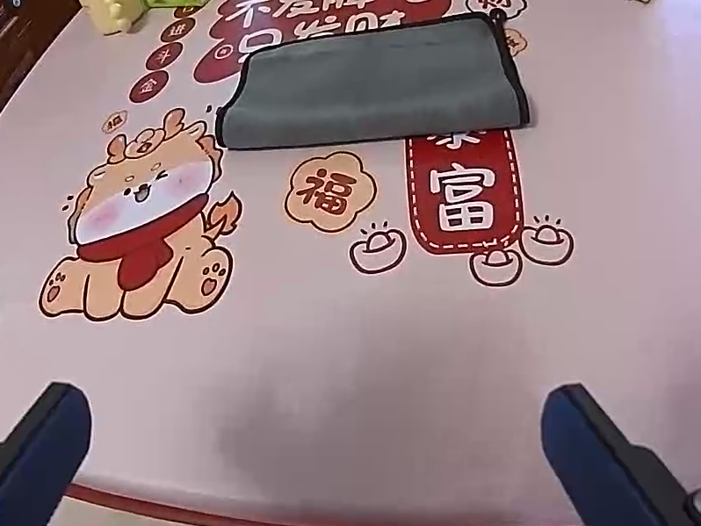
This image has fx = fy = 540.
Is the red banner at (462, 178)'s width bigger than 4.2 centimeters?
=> yes
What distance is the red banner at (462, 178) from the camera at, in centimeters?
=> 44 centimeters
